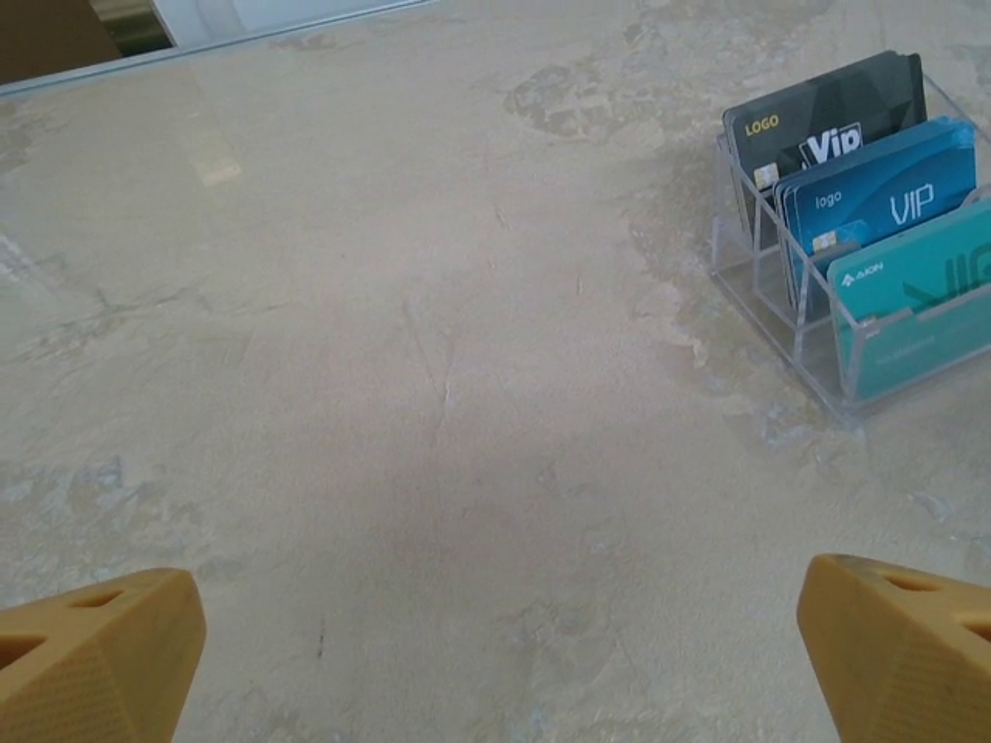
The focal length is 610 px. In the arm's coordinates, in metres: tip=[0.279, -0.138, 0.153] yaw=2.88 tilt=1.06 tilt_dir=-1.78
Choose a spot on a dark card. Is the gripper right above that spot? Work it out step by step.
Dark card: pixel (821, 132)
Where the gripper would land: (527, 692)
Offset right in the image ≈ 0.131 m
Offset up in the image ≈ 0.200 m
Image right, in the arm's axes = (cos(yaw), sin(yaw)) = (cos(2.88), sin(2.88)) = (-0.966, 0.259)
Image up, in the arm's axes = (-sin(yaw), cos(yaw)) = (-0.259, -0.966)
Move = offset right · image right + offset up · image up = 0.131 · (-0.966, 0.259) + 0.200 · (-0.259, -0.966) = (-0.178, -0.159) m
Goal = tip + move = (0.279, -0.138) + (-0.178, -0.159) = (0.101, -0.297) m
Length of the move = √((-0.178)² + (-0.159)²) = 0.239 m
Lined up (within 0.02 m)? 0.239 ≥ 0.02, so no
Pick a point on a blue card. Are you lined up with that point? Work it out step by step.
Blue card: pixel (883, 194)
Where the gripper would land: (527, 692)
Offset right in the image ≈ 0.151 m
Offset up in the image ≈ 0.171 m
Image right, in the arm's axes = (cos(yaw), sin(yaw)) = (cos(2.88), sin(2.88)) = (-0.966, 0.259)
Image up, in the arm's axes = (-sin(yaw), cos(yaw)) = (-0.259, -0.966)
Move = offset right · image right + offset up · image up = 0.151 · (-0.966, 0.259) + 0.171 · (-0.259, -0.966) = (-0.190, -0.126) m
Goal = tip + move = (0.279, -0.138) + (-0.190, -0.126) = (0.089, -0.264) m
Length of the move = √((-0.190)² + (-0.126)²) = 0.228 m
Lined up (within 0.02 m)? 0.228 ≥ 0.02, so no
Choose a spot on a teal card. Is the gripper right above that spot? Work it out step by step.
Teal card: pixel (929, 302)
Where the gripper would land: (527, 692)
Offset right in the image ≈ 0.165 m
Offset up in the image ≈ 0.132 m
Image right, in the arm's axes = (cos(yaw), sin(yaw)) = (cos(2.88), sin(2.88)) = (-0.966, 0.259)
Image up, in the arm's axes = (-sin(yaw), cos(yaw)) = (-0.259, -0.966)
Move = offset right · image right + offset up · image up = 0.165 · (-0.966, 0.259) + 0.132 · (-0.259, -0.966) = (-0.194, -0.085) m
Goal = tip + move = (0.279, -0.138) + (-0.194, -0.085) = (0.085, -0.223) m
Length of the move = √((-0.194)² + (-0.085)²) = 0.212 m
Lined up (within 0.02 m)? 0.212 ≥ 0.02, so no
